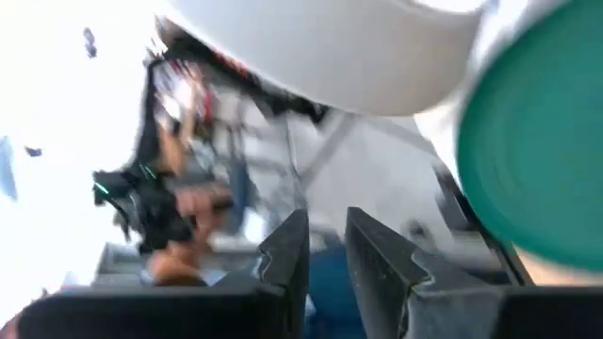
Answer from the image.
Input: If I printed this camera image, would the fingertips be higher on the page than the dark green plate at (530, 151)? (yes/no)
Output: No
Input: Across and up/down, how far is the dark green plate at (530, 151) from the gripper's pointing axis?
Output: 22.3 cm to the right, 3.7 cm down
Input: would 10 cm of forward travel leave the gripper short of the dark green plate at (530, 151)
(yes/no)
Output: Yes
